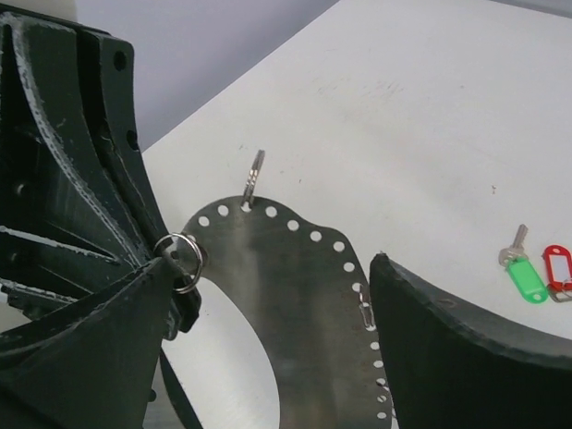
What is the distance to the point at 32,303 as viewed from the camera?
15.7 cm

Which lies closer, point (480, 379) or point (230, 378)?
point (480, 379)

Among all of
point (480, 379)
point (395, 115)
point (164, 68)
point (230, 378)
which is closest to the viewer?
point (480, 379)

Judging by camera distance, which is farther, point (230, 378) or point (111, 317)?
point (230, 378)

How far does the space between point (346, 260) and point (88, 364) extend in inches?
3.85

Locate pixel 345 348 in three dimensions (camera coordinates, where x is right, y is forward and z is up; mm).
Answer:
(24, 161, -54)

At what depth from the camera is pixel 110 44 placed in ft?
0.525

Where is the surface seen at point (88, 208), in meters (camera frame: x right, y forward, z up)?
(-0.076, 0.150, 0.002)

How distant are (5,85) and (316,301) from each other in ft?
0.449

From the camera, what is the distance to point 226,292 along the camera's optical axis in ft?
0.532

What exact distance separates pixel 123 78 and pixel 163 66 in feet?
1.952

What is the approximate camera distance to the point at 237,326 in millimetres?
463

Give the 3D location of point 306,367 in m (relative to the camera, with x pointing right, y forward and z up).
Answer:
(0.008, 0.165, -0.063)

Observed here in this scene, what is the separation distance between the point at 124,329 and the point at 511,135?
1.691 feet

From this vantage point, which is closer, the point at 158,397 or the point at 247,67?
the point at 158,397

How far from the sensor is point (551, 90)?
50.6cm

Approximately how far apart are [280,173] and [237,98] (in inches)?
8.58

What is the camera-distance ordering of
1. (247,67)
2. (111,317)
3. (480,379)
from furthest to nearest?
(247,67) → (111,317) → (480,379)

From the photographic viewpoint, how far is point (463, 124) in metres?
0.522

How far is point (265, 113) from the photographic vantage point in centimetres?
66.3

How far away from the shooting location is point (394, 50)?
2.120 ft

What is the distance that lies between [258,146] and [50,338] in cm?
56.4

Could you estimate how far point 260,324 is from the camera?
164 mm
